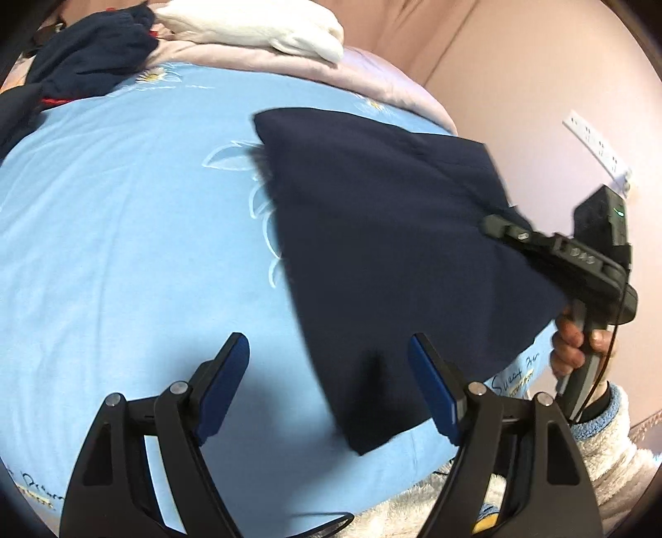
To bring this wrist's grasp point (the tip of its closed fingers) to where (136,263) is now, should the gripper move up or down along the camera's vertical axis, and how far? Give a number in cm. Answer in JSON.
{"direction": "up", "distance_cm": 3.9}

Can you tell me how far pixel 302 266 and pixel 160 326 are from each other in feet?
0.416

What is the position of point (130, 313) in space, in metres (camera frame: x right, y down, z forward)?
(-0.153, 0.034, 0.148)

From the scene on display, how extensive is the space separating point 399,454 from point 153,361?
0.208 m

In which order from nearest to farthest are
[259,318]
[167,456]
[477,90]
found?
1. [167,456]
2. [259,318]
3. [477,90]

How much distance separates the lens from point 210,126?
292 mm

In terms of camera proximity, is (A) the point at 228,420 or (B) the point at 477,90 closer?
(A) the point at 228,420

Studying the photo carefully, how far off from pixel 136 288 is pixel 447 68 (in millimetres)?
1727

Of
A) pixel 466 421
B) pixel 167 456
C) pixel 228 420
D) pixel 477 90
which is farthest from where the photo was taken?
pixel 477 90

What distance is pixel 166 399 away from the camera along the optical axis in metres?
0.061

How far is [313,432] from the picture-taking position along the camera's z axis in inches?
6.14

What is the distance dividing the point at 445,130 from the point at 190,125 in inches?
31.88

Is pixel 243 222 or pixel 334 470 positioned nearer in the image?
pixel 334 470

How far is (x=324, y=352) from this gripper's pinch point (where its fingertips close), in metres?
0.061

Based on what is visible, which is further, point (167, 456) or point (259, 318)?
point (259, 318)

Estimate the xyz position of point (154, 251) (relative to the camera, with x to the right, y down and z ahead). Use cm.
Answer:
(-15.1, -1.5, 18.1)

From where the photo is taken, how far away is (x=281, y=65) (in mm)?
476

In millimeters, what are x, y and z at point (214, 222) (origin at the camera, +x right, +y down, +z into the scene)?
(-108, -43, 218)

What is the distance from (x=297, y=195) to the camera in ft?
0.740

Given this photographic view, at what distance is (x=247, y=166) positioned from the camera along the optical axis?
27.4cm

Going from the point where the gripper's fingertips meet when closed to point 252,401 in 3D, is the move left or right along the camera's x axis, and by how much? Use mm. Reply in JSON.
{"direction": "left", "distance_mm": 54}

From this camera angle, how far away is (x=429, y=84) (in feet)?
3.914

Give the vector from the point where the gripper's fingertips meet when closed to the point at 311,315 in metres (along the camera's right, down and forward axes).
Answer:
(-0.013, 0.002, 0.066)

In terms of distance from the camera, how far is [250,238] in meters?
0.224

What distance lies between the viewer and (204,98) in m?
0.329

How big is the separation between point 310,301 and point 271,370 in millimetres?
63

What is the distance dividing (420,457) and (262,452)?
138 mm
